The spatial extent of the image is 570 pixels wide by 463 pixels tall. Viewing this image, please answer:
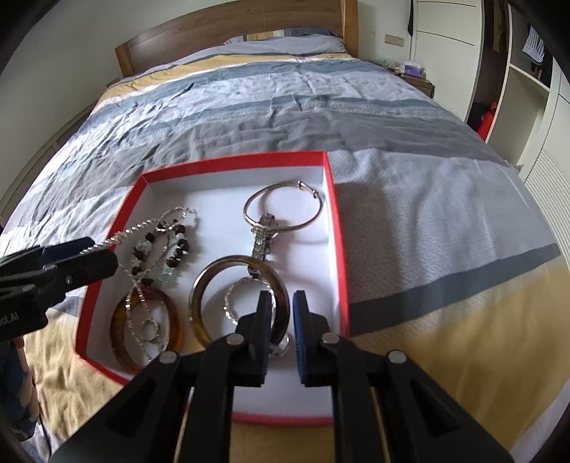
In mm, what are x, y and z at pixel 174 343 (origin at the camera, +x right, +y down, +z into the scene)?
(-80, 78, 136)

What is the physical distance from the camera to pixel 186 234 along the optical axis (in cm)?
19.5

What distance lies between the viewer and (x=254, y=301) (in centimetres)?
15.5

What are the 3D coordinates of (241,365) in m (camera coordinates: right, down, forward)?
(-0.014, 0.045, 0.068)

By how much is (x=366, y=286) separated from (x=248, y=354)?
0.108 metres

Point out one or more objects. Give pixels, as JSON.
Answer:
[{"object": "thin silver bangle", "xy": [285, 207]}, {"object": "small twisted silver ring", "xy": [232, 303]}, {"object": "dark brown bangle", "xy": [203, 285]}]

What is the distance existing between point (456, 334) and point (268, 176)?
21.8cm

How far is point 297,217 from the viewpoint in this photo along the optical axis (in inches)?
7.49

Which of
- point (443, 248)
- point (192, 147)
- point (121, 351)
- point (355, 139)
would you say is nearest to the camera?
point (121, 351)

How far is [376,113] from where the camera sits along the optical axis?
33.9 cm

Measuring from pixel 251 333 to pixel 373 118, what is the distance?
1.275 feet

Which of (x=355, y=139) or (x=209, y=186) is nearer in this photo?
(x=209, y=186)

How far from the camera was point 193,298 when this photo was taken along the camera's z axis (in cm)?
14.5

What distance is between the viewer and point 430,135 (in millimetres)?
283

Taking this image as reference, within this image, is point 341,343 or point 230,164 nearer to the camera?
point 341,343

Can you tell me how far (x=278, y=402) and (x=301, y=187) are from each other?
18.4cm

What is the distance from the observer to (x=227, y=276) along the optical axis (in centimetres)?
16.8

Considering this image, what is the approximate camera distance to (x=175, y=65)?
897mm
